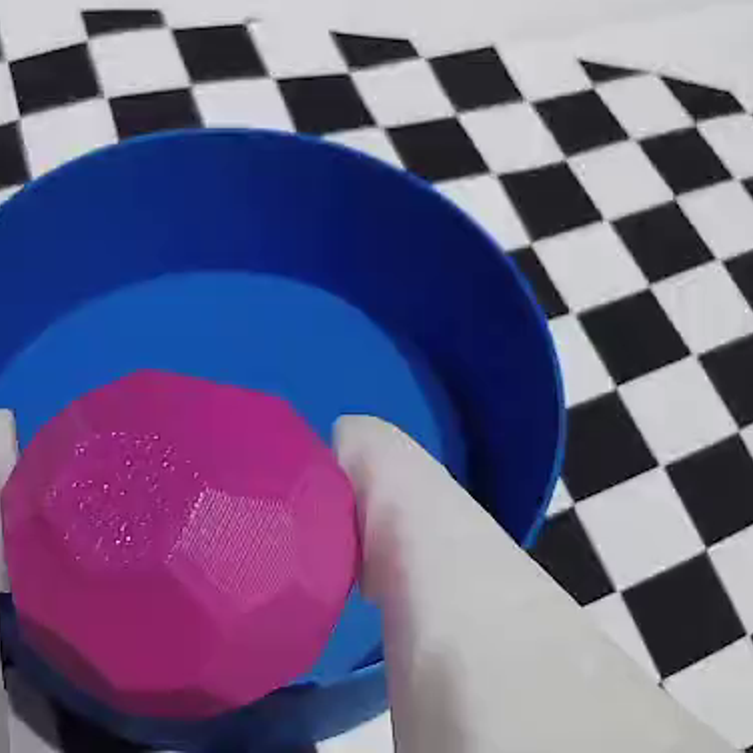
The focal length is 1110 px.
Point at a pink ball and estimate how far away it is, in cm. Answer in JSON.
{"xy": [181, 513], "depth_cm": 9.9}
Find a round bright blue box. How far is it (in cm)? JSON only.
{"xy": [279, 263], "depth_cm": 21.9}
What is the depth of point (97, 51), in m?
0.258
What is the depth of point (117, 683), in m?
0.098
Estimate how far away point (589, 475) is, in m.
0.194
